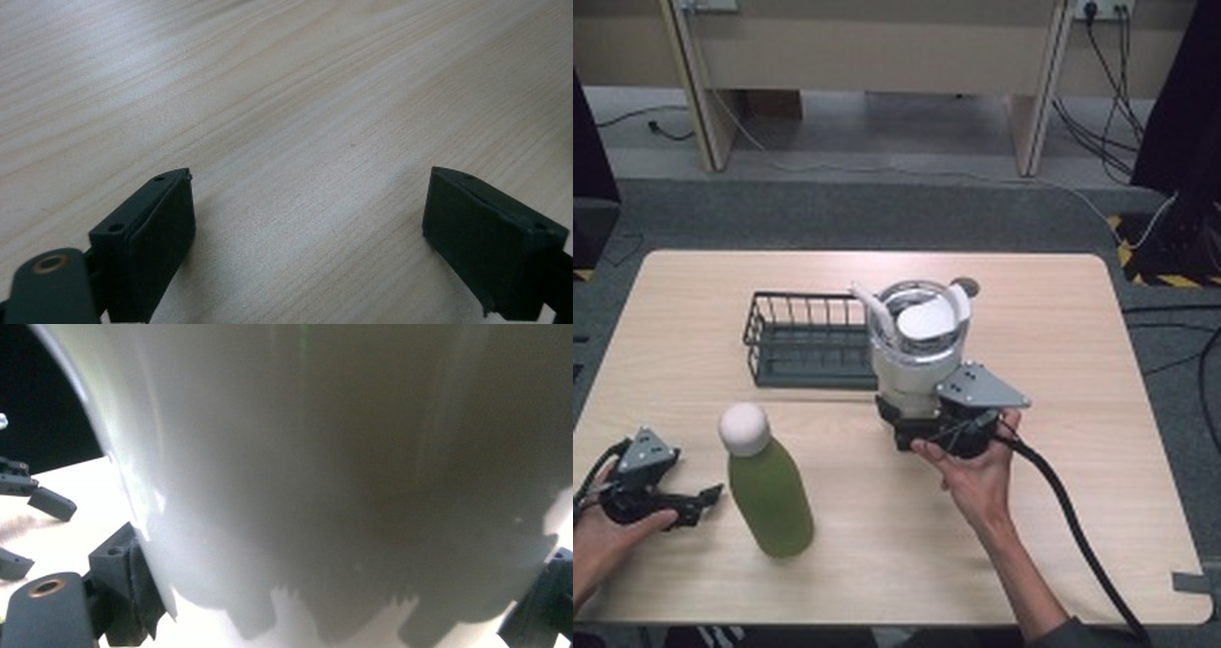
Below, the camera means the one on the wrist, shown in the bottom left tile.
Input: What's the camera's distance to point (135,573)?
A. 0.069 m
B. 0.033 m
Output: A.
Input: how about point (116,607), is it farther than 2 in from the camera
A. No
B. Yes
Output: B.
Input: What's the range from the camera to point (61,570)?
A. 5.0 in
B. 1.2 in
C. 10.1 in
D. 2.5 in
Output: C.
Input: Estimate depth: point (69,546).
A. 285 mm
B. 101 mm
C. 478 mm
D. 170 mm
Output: A.
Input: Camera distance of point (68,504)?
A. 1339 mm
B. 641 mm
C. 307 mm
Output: C.
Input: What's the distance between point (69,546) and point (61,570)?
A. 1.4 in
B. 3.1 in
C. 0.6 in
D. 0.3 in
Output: A.
